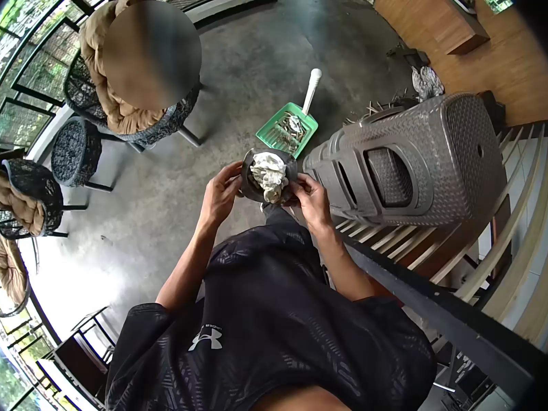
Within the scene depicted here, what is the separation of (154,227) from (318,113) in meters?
1.366

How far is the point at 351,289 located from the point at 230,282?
0.773ft

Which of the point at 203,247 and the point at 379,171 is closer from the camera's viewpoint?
the point at 203,247

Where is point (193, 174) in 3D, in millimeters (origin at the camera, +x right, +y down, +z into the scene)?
(-499, -195, 1247)

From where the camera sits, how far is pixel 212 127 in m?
1.354

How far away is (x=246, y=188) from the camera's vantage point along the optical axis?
16.81 inches

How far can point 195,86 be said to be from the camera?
846mm

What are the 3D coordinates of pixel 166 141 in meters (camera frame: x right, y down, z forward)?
(-0.759, -0.456, 1.314)

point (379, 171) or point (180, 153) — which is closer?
point (379, 171)

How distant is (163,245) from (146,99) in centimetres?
98.8

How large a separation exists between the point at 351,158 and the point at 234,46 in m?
1.424

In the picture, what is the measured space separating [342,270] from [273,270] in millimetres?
139

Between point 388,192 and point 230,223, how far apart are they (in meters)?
1.040

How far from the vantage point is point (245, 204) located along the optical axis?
4.396 feet

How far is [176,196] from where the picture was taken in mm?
1330

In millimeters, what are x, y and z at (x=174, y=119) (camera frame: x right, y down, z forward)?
(-499, -437, 923)

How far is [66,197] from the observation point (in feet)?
3.959

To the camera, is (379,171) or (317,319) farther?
(379,171)

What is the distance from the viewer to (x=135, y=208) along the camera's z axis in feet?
4.385

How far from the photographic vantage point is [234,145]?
4.351ft

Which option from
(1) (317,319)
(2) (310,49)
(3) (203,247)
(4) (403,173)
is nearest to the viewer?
(1) (317,319)

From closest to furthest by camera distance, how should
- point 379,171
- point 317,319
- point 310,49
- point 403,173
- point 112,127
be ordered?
point 317,319, point 403,173, point 379,171, point 112,127, point 310,49

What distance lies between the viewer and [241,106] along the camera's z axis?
4.368 ft
